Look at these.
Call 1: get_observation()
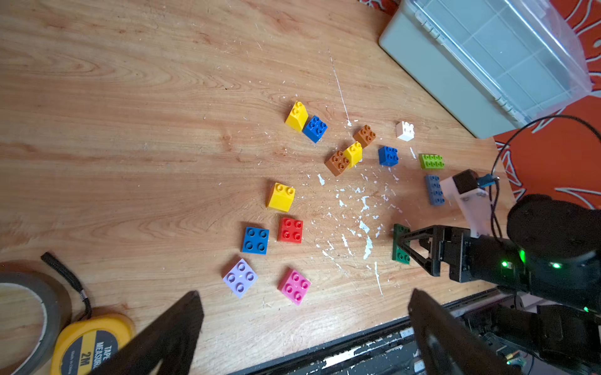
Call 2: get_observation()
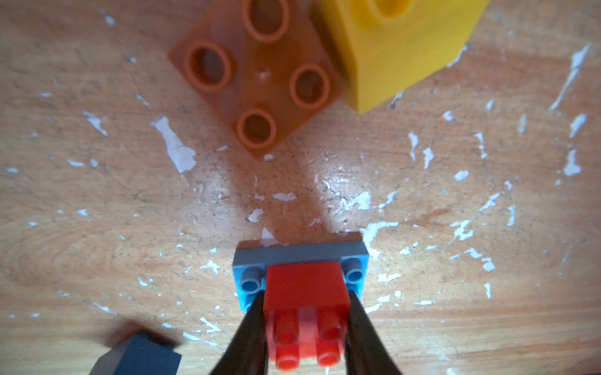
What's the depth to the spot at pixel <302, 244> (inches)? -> 4.1
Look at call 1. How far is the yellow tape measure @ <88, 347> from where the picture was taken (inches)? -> 7.8
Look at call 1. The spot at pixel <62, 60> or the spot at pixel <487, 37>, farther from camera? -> spot at pixel <487, 37>
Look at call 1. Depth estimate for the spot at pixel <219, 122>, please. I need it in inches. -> 12.9
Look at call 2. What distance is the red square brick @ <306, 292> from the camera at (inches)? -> 3.2
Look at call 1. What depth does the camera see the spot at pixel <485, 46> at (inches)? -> 17.0
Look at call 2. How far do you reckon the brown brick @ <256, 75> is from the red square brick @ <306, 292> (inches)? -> 2.9
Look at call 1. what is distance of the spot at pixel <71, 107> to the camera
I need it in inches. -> 10.3
